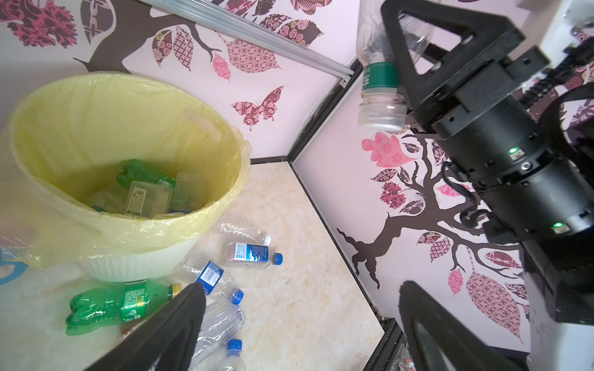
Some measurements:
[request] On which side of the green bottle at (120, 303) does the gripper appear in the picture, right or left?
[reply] right
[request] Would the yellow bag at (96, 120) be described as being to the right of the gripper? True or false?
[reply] false
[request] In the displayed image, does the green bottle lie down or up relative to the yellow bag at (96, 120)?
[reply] down
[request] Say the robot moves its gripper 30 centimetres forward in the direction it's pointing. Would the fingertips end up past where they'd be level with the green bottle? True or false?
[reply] true
